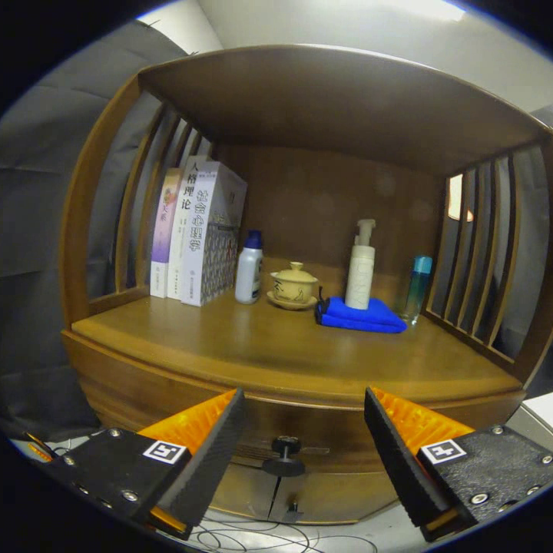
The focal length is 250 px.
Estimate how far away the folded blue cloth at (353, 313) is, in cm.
39.2
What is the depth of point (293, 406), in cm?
17.9
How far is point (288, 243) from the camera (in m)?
0.504
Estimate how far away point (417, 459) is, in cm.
6.3
